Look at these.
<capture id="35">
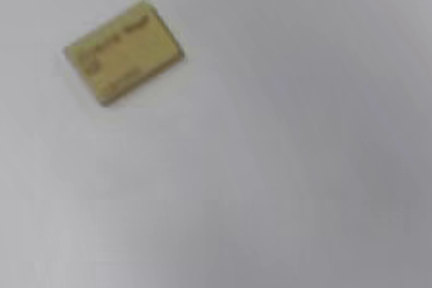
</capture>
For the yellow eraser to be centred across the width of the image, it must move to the right.
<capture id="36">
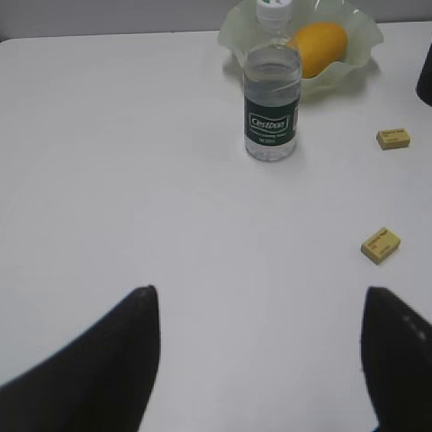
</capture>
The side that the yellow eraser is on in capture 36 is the right.
